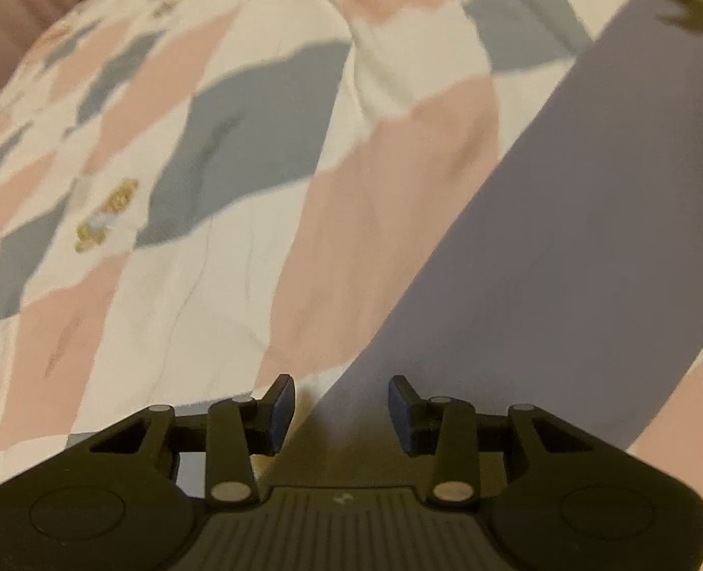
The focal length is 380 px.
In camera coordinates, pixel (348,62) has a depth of 223 millimeters.
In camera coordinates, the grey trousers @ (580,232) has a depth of 160 millimeters.
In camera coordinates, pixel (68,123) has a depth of 315 millimeters.
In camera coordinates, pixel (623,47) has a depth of 186 millimeters.
